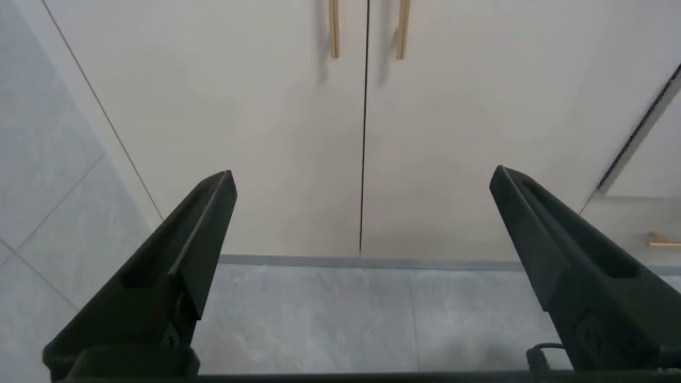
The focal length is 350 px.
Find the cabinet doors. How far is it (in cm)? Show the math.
Position in the image: (447, 127)
Opposite edges: (366, 130), (632, 130)
Apparent size = 632 - 366 = 266 px
Real size ~ 37.9 cm
Distance = focal length * real size / apparent size = 350 * 37.9 / 266 = 49.9 cm
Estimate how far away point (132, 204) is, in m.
0.636
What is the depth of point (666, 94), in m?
0.445
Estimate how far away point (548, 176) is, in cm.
55.0
